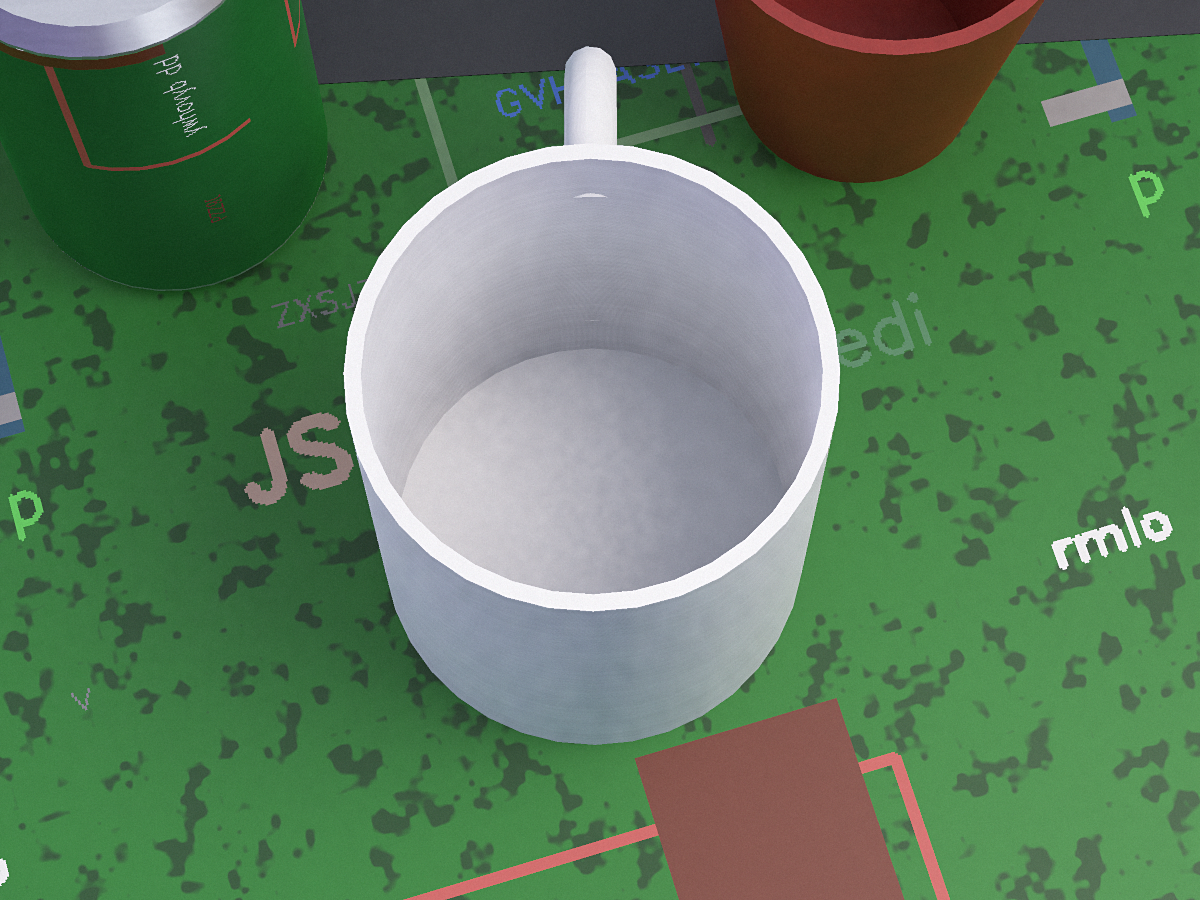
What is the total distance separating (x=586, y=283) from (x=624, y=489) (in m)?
0.049

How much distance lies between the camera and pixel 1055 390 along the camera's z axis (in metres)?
0.648

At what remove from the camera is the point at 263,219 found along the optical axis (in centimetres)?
63.5

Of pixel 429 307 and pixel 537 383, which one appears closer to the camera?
pixel 429 307

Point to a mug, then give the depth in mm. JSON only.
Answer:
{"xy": [592, 429], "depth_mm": 641}

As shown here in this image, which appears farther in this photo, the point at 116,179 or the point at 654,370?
the point at 654,370

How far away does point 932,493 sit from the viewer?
641 mm

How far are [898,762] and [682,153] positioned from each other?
0.141 meters

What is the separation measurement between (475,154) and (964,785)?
6.74 inches

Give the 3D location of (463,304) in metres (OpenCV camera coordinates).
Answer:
(-0.027, -0.028, 0.598)

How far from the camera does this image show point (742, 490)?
63.7cm

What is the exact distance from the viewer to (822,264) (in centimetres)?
65.7

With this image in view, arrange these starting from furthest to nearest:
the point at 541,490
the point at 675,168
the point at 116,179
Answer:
the point at 541,490, the point at 116,179, the point at 675,168

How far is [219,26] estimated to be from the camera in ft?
1.812

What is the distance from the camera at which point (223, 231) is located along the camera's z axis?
2.060 feet

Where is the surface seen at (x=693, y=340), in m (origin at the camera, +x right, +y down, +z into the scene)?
(0.019, -0.022, 0.626)

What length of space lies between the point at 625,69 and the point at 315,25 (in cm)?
6.9

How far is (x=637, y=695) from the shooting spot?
0.588 meters
